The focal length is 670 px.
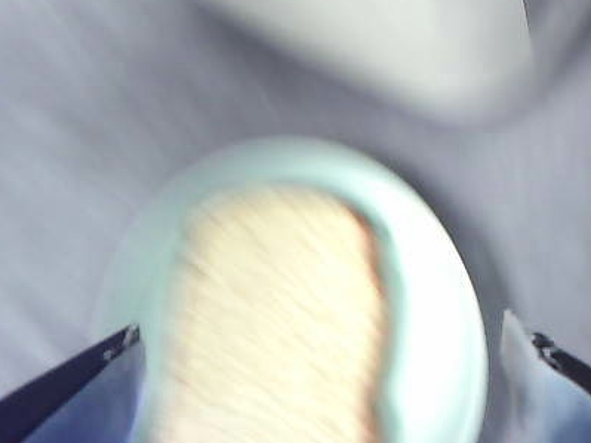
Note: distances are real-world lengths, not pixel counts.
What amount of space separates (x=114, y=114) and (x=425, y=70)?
216 millimetres

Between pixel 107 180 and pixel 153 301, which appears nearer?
pixel 153 301

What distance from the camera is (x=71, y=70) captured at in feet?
1.509

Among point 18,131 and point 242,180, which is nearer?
point 242,180

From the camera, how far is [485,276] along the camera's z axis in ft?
1.028

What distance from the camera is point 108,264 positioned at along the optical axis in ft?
1.336

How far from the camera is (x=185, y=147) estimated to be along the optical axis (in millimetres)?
404

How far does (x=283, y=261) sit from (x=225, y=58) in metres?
0.140

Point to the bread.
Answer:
(274, 335)

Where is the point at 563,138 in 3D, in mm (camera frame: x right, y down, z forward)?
(127, -39, 312)

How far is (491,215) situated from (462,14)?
0.105 m

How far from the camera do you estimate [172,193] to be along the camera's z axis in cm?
39.9

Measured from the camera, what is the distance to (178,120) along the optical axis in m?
0.412

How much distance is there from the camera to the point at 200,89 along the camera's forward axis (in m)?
0.410

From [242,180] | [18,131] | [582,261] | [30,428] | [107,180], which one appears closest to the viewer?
[30,428]

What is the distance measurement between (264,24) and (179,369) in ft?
0.649

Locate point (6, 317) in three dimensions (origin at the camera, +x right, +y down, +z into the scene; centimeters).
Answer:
(-18.2, 6.1, 43.4)

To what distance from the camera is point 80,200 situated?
430 millimetres
